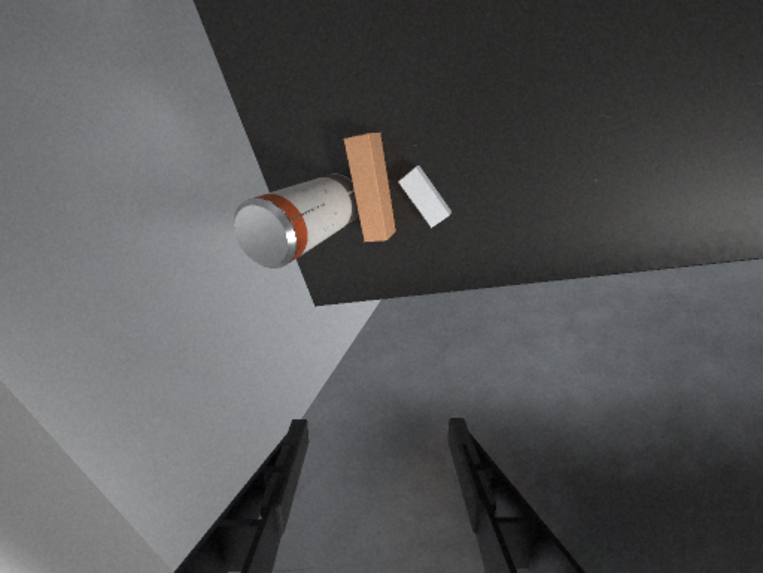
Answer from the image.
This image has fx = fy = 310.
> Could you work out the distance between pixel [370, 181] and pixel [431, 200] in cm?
Approx. 6cm.
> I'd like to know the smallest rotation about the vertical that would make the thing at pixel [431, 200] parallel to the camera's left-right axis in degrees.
Approx. 50°.
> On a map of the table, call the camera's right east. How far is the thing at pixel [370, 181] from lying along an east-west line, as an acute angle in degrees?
Approx. 80°.
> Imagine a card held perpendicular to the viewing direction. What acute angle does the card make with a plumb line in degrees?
Approx. 57°.
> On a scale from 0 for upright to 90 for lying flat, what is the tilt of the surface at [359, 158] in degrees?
Approx. 90°.
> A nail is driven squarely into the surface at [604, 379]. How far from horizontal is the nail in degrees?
Approx. 0°.
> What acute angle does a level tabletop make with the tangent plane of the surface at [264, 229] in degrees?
Approx. 0°.
